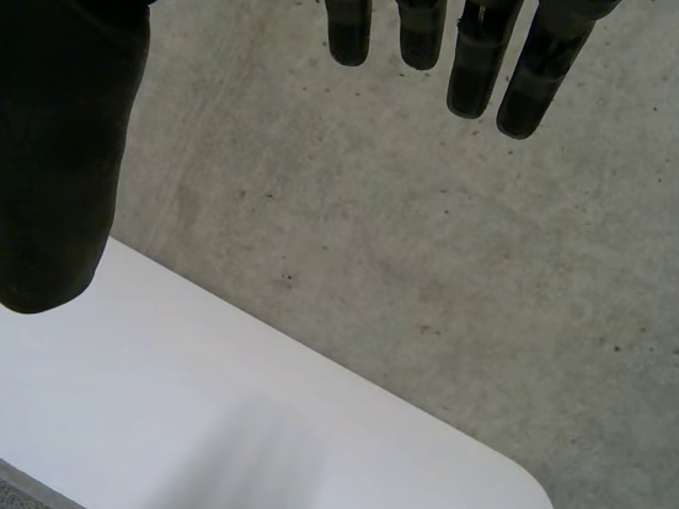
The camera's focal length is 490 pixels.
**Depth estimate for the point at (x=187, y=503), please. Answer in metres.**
Maybe 0.385 m.

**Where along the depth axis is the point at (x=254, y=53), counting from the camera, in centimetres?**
Its depth is about 64.0 cm.

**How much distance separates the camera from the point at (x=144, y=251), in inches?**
About 28.0 in from the camera.

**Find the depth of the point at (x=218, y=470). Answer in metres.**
Roughly 0.427 m from the viewpoint.

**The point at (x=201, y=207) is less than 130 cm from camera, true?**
Yes

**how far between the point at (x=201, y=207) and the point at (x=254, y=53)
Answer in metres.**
0.225 m or so.

